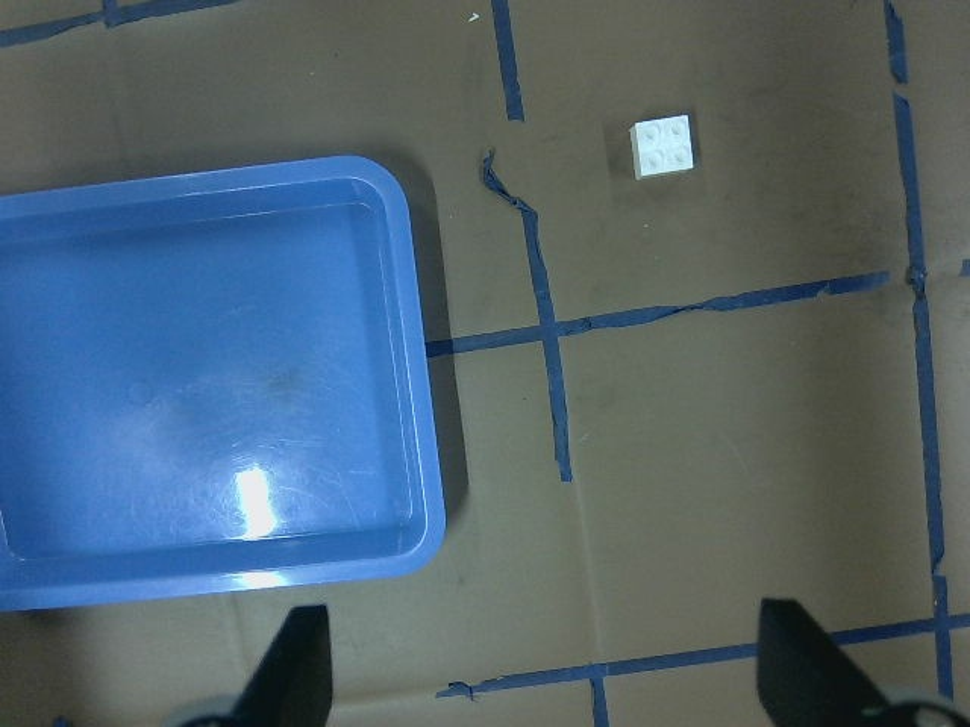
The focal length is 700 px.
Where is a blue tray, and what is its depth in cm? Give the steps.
Location: (217, 424)
Opposite edges: (186, 174), (224, 589)
Size in the image = sqrt((224 - 186)^2 + (589 - 174)^2) = 417 px
Real size: about 26.2 cm
Depth = focal length * real size / size in the image = 700 * 26.2 / 417 = 44.0 cm
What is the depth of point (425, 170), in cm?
44.9
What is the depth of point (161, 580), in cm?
45.7
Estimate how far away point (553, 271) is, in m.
0.456
